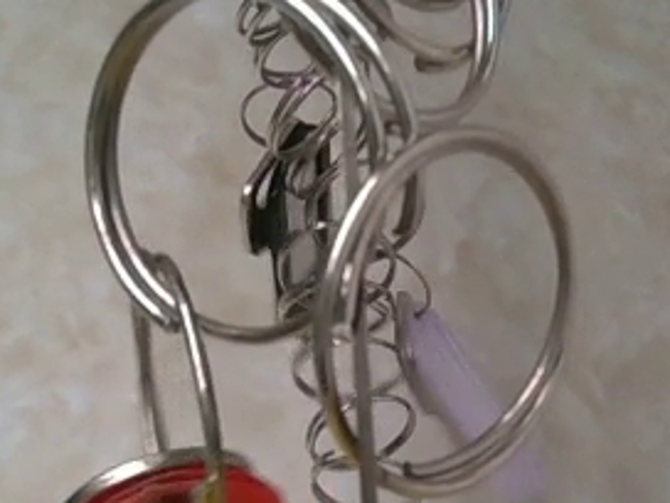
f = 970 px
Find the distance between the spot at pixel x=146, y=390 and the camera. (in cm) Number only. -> 34.1
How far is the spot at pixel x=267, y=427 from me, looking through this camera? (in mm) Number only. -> 353
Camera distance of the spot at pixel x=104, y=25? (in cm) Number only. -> 47.2
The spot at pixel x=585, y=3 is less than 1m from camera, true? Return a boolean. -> True
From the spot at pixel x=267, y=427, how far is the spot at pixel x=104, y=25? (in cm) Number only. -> 21.9
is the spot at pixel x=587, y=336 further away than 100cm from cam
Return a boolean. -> False
